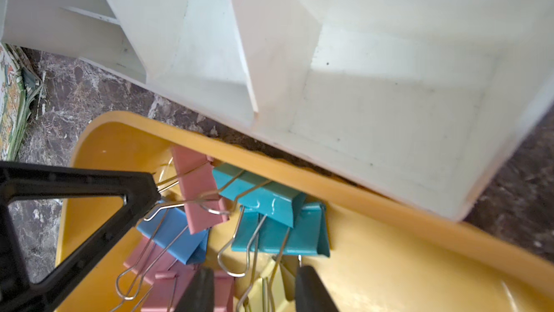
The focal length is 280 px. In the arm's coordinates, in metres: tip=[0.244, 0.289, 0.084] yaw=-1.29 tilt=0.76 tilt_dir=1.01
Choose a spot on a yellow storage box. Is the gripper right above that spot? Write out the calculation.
Yellow storage box: at (416, 306)
Spot straight below the gripper: (308, 241)
Gap right in the picture ≈ 0.045 m
Gap up in the picture ≈ -0.025 m
Picture right, in the arm's axes = (cos(yaw), sin(yaw)) = (cos(-1.29), sin(-1.29)) = (0.277, -0.961)
Picture up, in the arm's axes = (-sin(yaw), cos(yaw)) = (0.961, 0.277)
Move = gap right × picture right + gap up × picture up = 0.045 × (0.277, -0.961) + (-0.025) × (0.961, 0.277) = (-0.012, -0.050) m
Target = tip + move = (0.244, 0.289) + (-0.012, -0.050) = (0.232, 0.239) m
Distance to move = √((-0.012)² + (-0.050)²) = 0.051 m
Lined up (within 0.02 m)? 0.051 ≥ 0.02, so no
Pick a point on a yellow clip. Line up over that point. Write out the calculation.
Yellow clip: at (280, 289)
Spot straight below the gripper: (308, 241)
Gap right in the picture ≈ -0.017 m
Gap up in the picture ≈ -0.027 m
Picture right, in the arm's axes = (cos(yaw), sin(yaw)) = (cos(-1.29), sin(-1.29)) = (0.277, -0.961)
Picture up, in the arm's axes = (-sin(yaw), cos(yaw)) = (0.961, 0.277)
Move = gap right × picture right + gap up × picture up = -0.017 × (0.277, -0.961) + (-0.027) × (0.961, 0.277) = (-0.031, 0.009) m
Target = tip + move = (0.244, 0.289) + (-0.031, 0.009) = (0.213, 0.298) m
Distance to move = √((-0.031)² + 0.009²) = 0.032 m
Lined up already (within 0.02 m)? 0.032 ≥ 0.02, so no
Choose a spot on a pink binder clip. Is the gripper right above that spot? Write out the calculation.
Pink binder clip: at (196, 185)
Spot straight below the gripper: (308, 241)
Gap right in the picture ≈ -0.067 m
Gap up in the picture ≈ 0.021 m
Picture right, in the arm's axes = (cos(yaw), sin(yaw)) = (cos(-1.29), sin(-1.29)) = (0.277, -0.961)
Picture up, in the arm's axes = (-sin(yaw), cos(yaw)) = (0.961, 0.277)
Move = gap right × picture right + gap up × picture up = -0.067 × (0.277, -0.961) + 0.021 × (0.961, 0.277) = (0.002, 0.070) m
Target = tip + move = (0.244, 0.289) + (0.002, 0.070) = (0.246, 0.359) m
Distance to move = √(0.002² + 0.070²) = 0.070 m
Lined up (within 0.02 m)? 0.070 ≥ 0.02, so no
